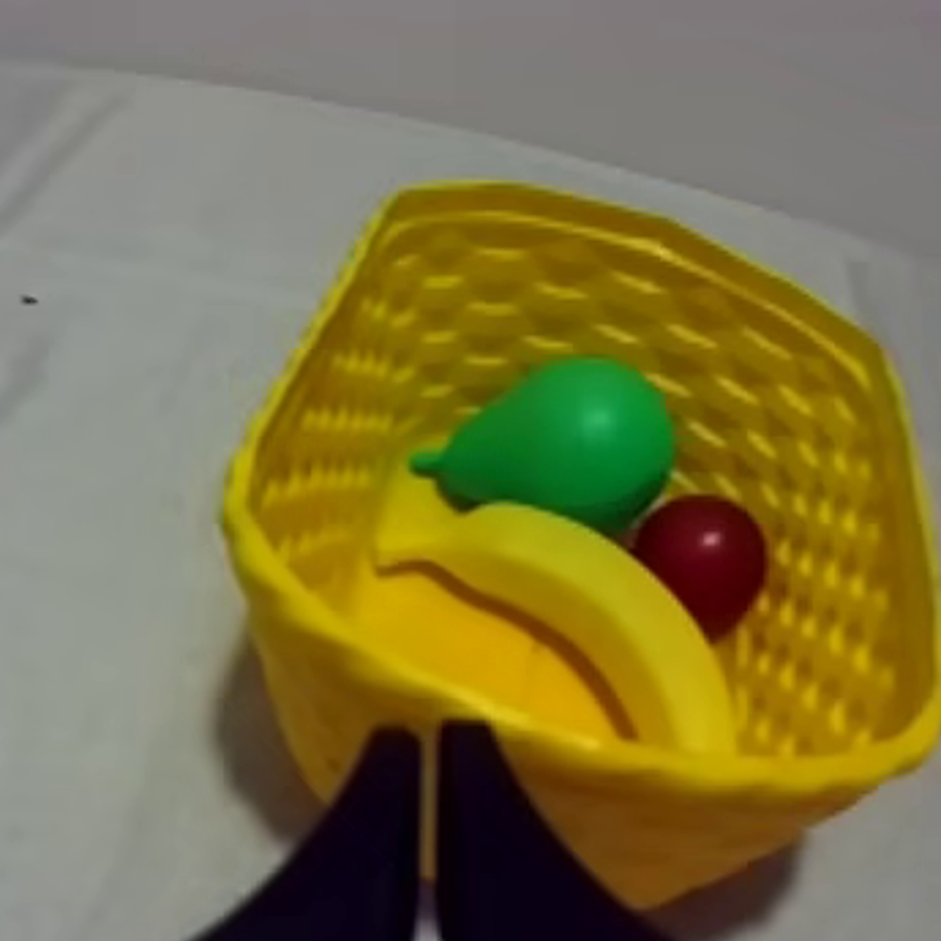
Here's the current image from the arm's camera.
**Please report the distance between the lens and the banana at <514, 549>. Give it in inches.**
about 13.5 in

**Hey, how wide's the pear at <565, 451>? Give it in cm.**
about 7.2 cm

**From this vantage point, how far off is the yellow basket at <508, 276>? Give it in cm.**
about 36.7 cm

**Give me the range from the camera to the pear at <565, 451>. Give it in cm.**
about 35.0 cm

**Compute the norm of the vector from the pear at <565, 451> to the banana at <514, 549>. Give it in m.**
about 0.037 m

